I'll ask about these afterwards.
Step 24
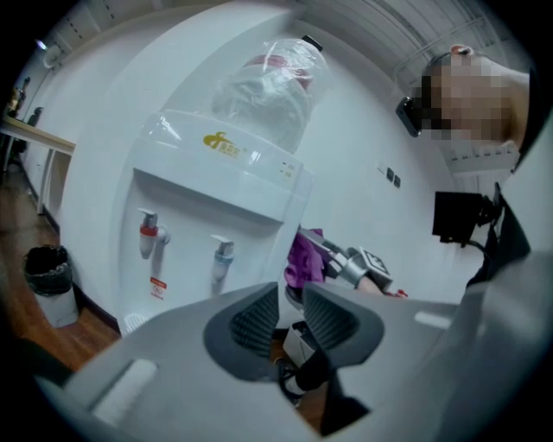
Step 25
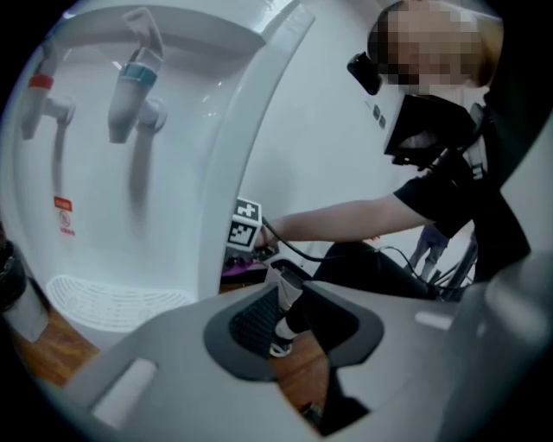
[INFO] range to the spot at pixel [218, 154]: 4.0 inches
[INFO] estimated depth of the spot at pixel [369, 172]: 33.7 inches
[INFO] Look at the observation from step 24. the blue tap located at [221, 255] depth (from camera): 6.1 inches
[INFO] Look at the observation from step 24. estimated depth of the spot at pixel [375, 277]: 6.3 inches
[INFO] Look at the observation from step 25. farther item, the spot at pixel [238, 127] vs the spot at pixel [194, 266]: the spot at pixel [194, 266]
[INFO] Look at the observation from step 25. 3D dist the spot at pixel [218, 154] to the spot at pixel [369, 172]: 43.2 inches
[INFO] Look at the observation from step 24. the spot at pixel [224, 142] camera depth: 6.1 inches
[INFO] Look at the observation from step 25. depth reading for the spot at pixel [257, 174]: 20.3 inches
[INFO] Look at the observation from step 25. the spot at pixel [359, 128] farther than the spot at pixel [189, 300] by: 20.3 inches
